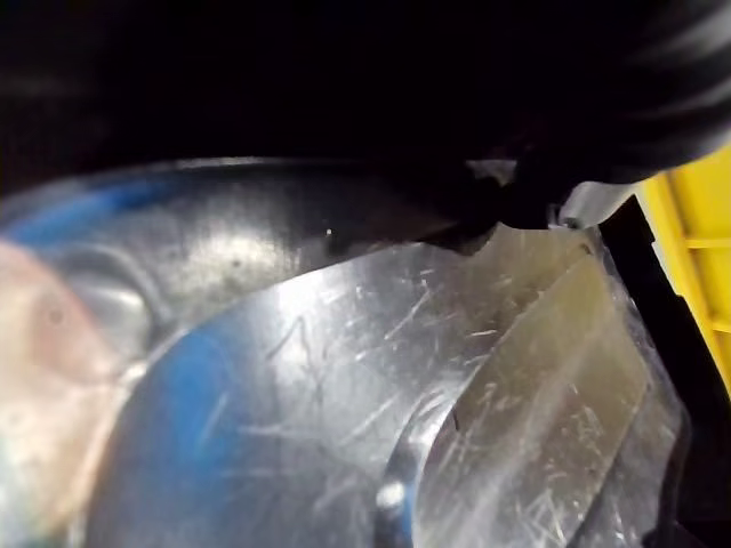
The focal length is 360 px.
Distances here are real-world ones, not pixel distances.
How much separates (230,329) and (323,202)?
0.032 meters

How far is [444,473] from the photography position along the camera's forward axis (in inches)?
3.25

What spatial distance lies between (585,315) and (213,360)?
0.113m

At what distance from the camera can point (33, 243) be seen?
0.177 ft

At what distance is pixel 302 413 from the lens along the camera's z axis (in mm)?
70

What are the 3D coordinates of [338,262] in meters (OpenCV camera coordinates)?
(-0.008, -0.007, 0.080)

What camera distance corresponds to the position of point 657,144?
0.160 ft

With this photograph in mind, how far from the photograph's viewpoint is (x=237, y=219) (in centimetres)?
6.8

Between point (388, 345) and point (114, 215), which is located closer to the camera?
point (114, 215)

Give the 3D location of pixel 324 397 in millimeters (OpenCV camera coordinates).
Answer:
(-10, 21, 74)

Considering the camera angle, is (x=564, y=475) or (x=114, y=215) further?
(x=564, y=475)

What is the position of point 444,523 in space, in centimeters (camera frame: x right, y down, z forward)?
(1.6, 5.4, 8.4)

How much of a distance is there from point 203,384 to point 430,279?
5.6cm

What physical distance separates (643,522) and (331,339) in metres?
0.119

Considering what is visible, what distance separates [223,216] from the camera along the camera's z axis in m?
0.067

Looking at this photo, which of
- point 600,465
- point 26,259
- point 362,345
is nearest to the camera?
point 26,259

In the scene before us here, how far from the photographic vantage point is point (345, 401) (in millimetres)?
76

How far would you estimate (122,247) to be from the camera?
6.0cm

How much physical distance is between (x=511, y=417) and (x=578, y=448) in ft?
0.102

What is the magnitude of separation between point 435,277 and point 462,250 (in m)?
0.012

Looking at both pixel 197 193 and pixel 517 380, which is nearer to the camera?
pixel 197 193

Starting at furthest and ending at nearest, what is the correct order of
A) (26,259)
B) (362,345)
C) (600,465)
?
(600,465)
(362,345)
(26,259)

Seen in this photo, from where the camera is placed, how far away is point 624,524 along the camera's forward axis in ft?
0.366
